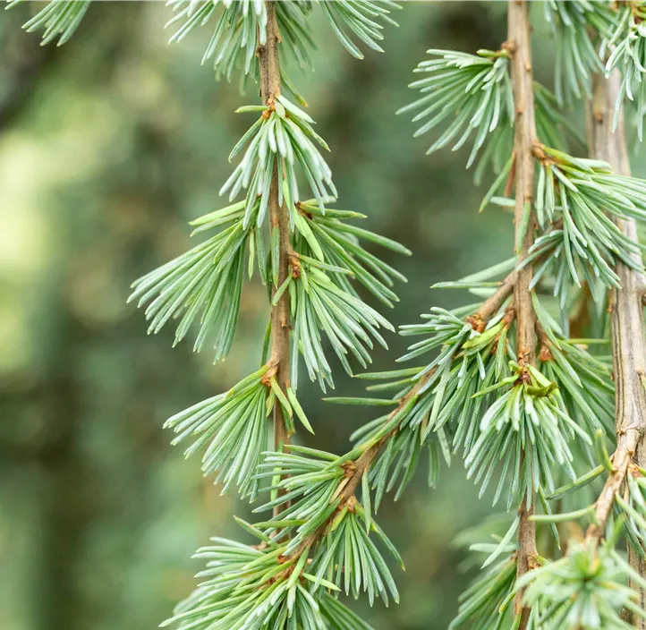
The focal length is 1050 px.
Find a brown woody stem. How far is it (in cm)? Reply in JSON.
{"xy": [374, 451], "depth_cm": 26.2}
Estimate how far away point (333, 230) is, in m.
0.27
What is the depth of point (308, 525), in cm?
24.6
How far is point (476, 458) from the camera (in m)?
0.24
